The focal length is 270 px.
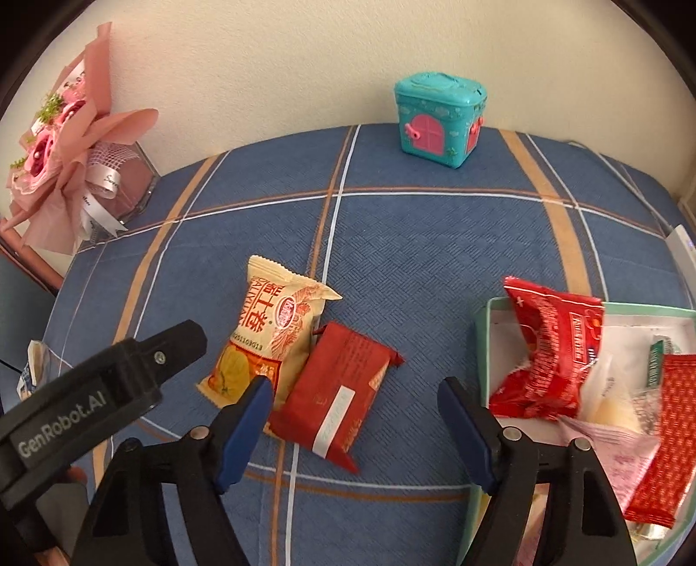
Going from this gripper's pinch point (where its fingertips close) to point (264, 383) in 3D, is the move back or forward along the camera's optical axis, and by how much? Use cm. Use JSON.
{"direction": "back", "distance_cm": 2.8}

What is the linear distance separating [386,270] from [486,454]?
0.143 metres

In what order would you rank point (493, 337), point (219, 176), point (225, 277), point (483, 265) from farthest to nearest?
point (219, 176), point (225, 277), point (483, 265), point (493, 337)

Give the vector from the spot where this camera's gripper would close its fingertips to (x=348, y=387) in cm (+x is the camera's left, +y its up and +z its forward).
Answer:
(0.3, -0.5, 0.7)

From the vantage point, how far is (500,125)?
0.859ft

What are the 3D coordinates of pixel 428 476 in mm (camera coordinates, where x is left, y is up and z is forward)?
(-44, -98, 128)

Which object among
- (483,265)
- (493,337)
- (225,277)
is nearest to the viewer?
(493,337)

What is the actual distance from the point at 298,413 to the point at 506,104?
1.341 ft

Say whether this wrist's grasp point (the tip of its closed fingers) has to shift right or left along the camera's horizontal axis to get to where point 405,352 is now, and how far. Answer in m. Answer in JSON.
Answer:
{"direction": "right", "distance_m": 0.032}

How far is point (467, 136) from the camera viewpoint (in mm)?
202

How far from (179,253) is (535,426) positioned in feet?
1.144

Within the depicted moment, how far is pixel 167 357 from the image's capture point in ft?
0.298

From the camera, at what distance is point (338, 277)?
19.3cm

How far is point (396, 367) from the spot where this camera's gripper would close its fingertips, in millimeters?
39

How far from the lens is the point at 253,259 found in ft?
0.560

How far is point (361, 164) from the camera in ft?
0.822

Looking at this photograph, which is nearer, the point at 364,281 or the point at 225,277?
the point at 364,281

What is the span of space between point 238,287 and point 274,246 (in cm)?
4.6

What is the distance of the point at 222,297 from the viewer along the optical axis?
20.4 centimetres

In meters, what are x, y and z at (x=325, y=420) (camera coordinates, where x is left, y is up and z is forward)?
(0.014, -0.058, 0.128)

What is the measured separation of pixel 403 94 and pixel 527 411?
0.267 metres

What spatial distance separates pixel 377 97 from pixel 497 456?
37.2 cm

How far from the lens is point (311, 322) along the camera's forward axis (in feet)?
0.520

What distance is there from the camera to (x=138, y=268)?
0.251m

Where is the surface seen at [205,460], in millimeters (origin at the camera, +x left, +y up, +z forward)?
(44, -46, 62)

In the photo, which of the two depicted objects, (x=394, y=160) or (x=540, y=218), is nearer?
(x=540, y=218)

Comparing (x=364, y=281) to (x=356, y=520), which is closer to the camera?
(x=356, y=520)
